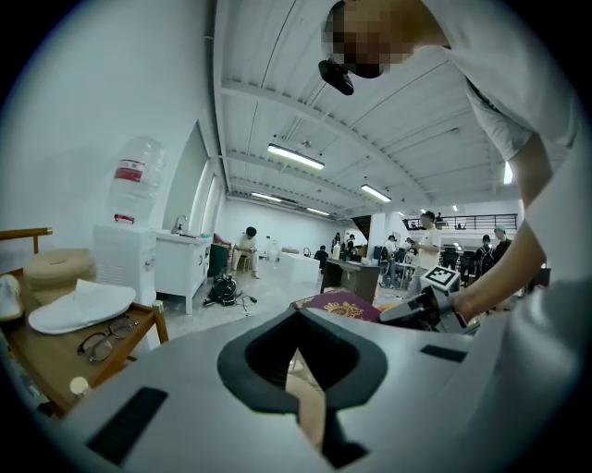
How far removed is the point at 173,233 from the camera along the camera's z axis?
1.54m

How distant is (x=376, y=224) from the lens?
5.43 m

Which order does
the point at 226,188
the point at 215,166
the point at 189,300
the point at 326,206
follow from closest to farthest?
the point at 189,300
the point at 215,166
the point at 226,188
the point at 326,206

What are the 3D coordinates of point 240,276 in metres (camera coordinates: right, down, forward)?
(-1.318, 0.942, 3.097)

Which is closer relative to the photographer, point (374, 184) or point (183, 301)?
point (183, 301)

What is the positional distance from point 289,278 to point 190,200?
3.11 meters

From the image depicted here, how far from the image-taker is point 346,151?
276.3 cm

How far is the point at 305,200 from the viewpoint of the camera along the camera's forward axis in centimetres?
564.2

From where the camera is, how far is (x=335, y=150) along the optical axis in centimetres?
278.0

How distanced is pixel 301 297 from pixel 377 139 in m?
3.38

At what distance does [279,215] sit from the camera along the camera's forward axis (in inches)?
221.22

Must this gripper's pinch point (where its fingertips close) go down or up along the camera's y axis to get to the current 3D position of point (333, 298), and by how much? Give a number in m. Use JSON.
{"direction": "down", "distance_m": 0.093}

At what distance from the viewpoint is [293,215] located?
18.739ft

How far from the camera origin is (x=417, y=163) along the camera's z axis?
235.9 cm

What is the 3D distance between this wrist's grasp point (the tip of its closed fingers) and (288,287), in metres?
3.03

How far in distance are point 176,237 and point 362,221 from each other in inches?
240.82

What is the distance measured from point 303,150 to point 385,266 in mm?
4367

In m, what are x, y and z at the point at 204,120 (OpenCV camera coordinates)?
(-1.569, -1.995, 1.699)

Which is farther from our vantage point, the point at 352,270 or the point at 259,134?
the point at 259,134

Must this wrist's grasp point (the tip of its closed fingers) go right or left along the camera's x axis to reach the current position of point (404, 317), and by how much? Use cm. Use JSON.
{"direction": "right", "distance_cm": 18.5}

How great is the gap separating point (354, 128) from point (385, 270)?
168.19 inches

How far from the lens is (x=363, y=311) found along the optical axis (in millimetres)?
254

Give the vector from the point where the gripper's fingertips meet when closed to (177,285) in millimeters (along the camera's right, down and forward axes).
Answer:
(-1264, 453, 1045)

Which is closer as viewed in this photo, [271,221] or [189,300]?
[189,300]

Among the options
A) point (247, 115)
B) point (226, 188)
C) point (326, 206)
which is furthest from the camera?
point (326, 206)

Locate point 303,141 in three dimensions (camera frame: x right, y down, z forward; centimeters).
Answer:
(12.4, -168.2, 217.5)

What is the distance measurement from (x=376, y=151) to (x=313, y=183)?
220.6cm
